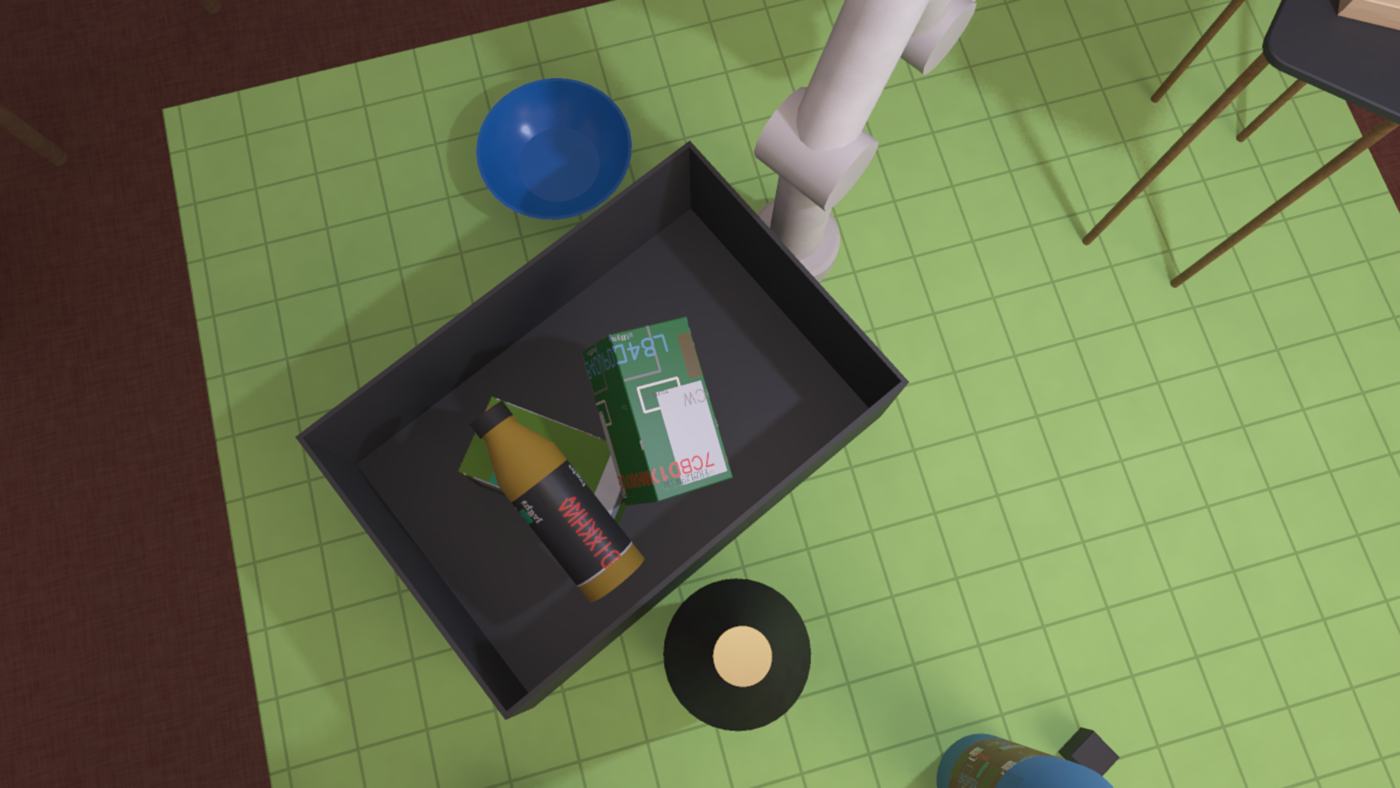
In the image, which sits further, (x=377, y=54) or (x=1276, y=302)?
(x=377, y=54)

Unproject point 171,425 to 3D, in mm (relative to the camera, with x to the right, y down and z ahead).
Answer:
(-859, 51, 1592)

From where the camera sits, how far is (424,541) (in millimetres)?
826

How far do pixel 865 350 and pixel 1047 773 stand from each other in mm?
321

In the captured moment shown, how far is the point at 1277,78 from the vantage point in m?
0.932

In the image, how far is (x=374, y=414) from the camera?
783 mm

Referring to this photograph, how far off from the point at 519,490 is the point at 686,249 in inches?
11.66

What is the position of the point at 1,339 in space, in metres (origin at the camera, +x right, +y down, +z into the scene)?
(-1.160, -0.090, 1.627)

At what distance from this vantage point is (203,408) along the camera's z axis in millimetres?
1599

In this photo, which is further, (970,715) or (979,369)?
(979,369)

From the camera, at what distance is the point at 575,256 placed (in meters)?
0.805

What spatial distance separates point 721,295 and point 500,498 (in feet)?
0.862

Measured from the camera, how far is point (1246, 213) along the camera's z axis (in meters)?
0.899

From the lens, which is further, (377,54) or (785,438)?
(377,54)

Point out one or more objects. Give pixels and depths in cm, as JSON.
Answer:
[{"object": "block", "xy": [1089, 751], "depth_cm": 76.2}]

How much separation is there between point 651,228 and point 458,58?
0.265 meters

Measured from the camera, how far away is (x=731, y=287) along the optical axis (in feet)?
2.885

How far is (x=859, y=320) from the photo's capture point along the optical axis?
87.5 cm
